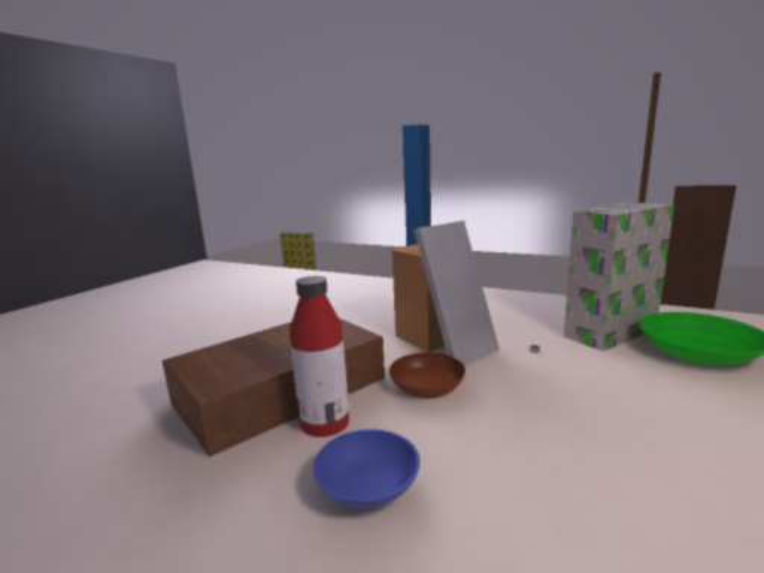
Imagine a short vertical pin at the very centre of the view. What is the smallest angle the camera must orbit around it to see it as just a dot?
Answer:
74 degrees.
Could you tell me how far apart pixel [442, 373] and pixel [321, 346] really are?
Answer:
0.193 m.
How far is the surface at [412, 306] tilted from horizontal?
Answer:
90 degrees.
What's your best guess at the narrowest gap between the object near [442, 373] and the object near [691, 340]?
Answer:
0.249 m.
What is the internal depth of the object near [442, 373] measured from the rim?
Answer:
0.016 m.
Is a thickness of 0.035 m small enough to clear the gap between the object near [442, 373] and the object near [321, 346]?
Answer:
Yes.
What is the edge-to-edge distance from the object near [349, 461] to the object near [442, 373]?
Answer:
0.088 m.
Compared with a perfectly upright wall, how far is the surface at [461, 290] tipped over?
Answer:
21 degrees.
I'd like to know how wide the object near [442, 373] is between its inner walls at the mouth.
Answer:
0.089 m.
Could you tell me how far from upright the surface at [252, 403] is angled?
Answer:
0 degrees.
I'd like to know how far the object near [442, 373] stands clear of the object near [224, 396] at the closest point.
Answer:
0.009 m.
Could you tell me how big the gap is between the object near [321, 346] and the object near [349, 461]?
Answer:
0.036 m.
